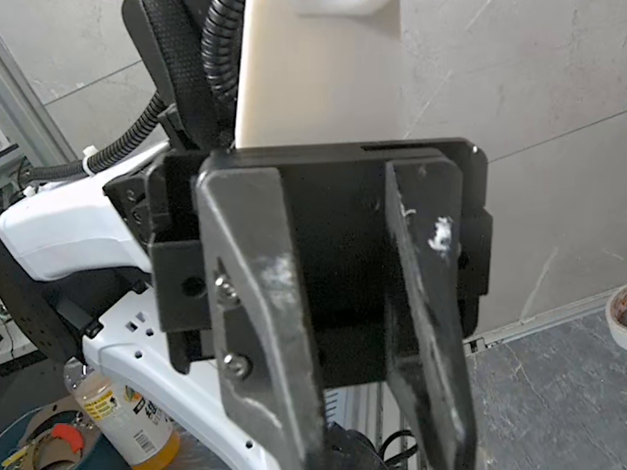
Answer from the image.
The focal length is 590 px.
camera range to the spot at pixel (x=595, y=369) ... 0.58 metres
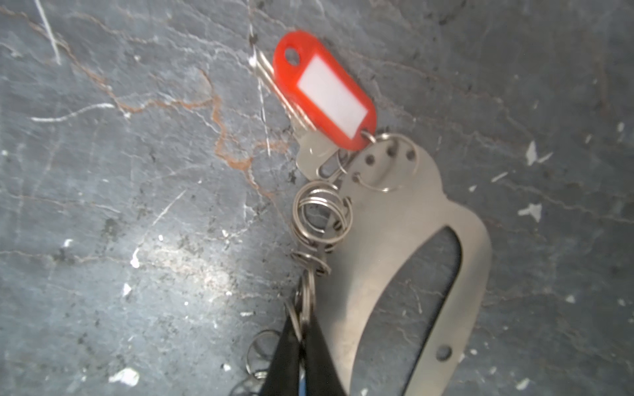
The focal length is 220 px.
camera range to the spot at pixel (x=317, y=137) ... 0.09 metres
